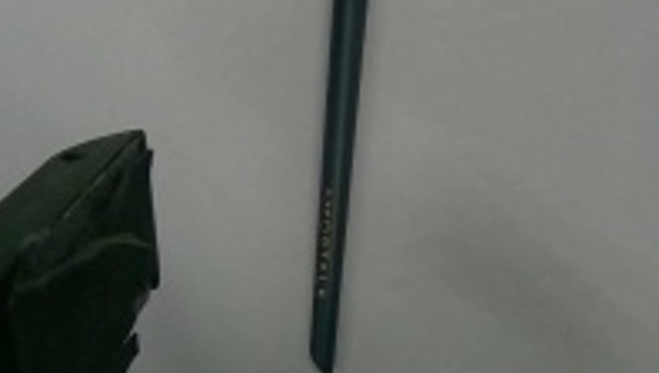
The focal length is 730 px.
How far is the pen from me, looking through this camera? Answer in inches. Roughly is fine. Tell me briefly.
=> About 6 inches from the camera.
